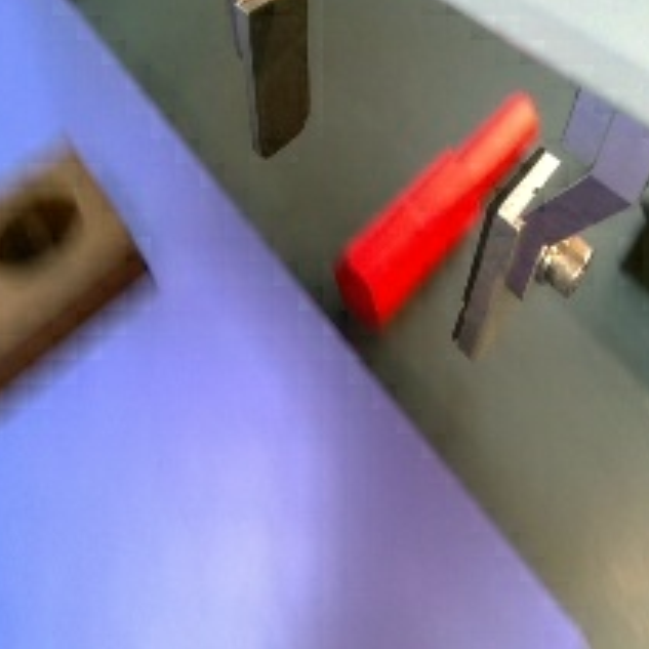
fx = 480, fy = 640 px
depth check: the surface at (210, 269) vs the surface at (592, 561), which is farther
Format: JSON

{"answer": "surface at (592, 561)"}

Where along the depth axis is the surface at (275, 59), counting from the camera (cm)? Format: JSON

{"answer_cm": 15.2}

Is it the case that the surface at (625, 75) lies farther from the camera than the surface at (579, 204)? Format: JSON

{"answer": false}

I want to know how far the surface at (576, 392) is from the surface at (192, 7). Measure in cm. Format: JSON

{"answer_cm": 22.9}

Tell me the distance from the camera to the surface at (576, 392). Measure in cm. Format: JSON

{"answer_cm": 15.7}

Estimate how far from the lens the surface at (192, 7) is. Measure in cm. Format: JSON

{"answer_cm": 25.2}

